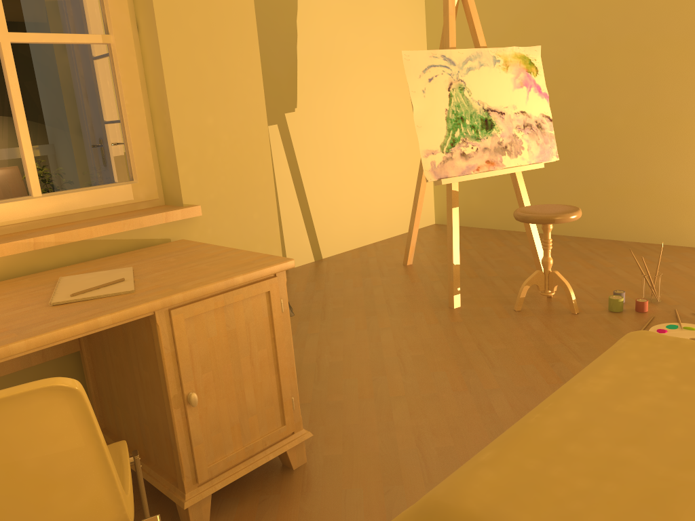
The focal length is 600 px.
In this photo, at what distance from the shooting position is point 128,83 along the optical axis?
7.51 feet

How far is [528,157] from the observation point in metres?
3.66

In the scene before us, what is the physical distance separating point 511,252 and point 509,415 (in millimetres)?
2507

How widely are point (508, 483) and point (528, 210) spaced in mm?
2334

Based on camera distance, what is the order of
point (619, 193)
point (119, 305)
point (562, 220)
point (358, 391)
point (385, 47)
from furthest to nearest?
point (385, 47) > point (619, 193) > point (562, 220) > point (358, 391) > point (119, 305)

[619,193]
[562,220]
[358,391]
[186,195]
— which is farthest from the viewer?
[619,193]

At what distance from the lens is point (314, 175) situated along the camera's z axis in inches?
185

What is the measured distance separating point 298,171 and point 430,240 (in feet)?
4.41

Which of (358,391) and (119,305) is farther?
(358,391)

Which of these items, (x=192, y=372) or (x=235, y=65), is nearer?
(x=192, y=372)

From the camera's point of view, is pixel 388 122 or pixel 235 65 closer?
pixel 235 65

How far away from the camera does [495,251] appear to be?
4649mm

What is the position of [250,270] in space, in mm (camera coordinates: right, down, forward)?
(-289, 29, 1788)

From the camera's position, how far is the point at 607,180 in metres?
4.62

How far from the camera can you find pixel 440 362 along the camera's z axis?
2.76m

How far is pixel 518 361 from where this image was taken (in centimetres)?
270

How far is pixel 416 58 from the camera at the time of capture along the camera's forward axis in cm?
330

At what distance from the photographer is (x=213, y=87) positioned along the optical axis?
7.90ft

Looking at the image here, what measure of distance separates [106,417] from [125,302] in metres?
0.75

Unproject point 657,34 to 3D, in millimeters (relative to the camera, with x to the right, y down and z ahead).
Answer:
(2136, -1561, 4150)

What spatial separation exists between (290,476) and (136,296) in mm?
816

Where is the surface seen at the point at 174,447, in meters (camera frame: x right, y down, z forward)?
(-0.49, 0.53, 1.71)

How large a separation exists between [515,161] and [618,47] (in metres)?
1.52
